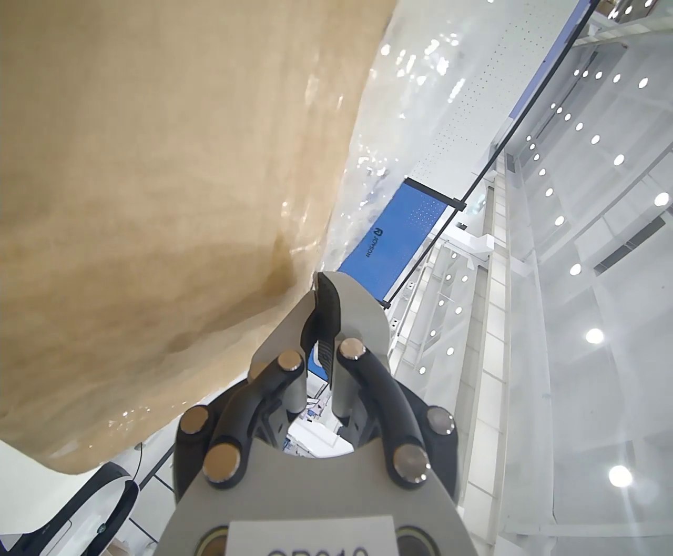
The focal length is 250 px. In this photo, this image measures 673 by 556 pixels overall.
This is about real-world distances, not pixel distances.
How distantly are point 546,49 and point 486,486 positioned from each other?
556.0 cm

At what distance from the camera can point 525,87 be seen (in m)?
1.427

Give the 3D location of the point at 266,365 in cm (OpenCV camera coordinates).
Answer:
(-1.9, 2.6, 8.5)

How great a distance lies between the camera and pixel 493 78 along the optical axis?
1480mm

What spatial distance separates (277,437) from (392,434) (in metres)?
0.038

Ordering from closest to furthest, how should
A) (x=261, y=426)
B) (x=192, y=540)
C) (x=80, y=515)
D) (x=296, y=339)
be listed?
(x=192, y=540), (x=261, y=426), (x=296, y=339), (x=80, y=515)

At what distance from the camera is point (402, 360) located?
20.513 ft

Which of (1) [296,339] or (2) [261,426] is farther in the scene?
(1) [296,339]

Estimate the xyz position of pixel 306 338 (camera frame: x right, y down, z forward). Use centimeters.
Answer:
(-0.7, 2.0, 10.0)

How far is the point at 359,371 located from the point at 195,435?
1.87 inches

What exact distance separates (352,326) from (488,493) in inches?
227.18

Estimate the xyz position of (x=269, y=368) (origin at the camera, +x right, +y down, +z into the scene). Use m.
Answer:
(-0.017, 0.025, 0.081)

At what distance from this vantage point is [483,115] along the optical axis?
1641 mm

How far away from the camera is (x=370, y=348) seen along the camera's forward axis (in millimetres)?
87

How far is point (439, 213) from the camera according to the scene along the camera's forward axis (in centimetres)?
224.5

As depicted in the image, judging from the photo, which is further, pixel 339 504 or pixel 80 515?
pixel 80 515

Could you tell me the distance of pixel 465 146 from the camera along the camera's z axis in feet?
5.982

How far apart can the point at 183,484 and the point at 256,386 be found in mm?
27

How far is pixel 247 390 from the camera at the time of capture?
0.074 meters

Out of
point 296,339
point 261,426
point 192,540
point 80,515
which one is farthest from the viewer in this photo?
point 80,515

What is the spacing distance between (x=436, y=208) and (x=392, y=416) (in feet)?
8.153

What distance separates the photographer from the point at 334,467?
5.9cm

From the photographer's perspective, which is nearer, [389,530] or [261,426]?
[389,530]
